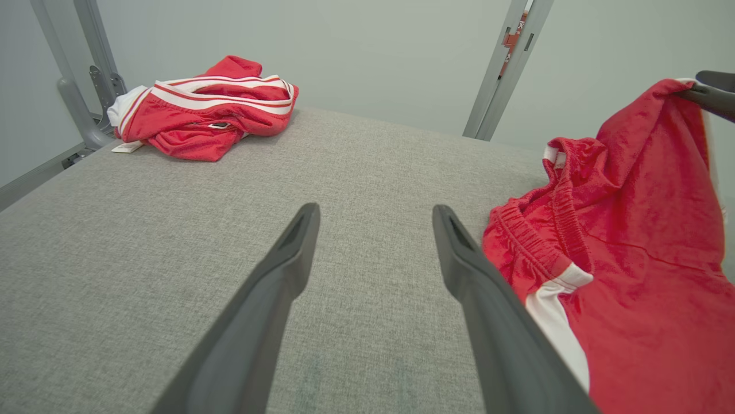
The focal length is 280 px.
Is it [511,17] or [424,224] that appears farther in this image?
[511,17]

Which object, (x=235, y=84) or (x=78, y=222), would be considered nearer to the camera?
(x=78, y=222)

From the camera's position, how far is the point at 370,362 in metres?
0.157

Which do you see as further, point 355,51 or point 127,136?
point 355,51

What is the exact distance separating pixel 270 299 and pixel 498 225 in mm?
205

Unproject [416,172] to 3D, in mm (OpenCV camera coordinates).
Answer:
(55, -27, 306)

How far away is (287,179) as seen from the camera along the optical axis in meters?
0.268

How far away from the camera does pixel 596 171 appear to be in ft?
0.802

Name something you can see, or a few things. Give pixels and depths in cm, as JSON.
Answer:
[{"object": "shorts", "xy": [631, 230], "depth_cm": 22.8}]

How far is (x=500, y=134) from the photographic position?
71.3 cm

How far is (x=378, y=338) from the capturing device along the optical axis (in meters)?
0.167

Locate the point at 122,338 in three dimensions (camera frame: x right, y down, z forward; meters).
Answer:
(-0.136, 0.079, 0.149)

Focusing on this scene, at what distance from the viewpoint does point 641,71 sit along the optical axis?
577 millimetres

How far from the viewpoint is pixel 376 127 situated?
1.310 feet

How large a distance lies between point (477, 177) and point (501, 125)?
18.31 inches

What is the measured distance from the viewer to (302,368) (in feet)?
0.496

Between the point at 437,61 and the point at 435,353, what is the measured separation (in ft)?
2.055

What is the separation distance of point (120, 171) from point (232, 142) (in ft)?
0.343
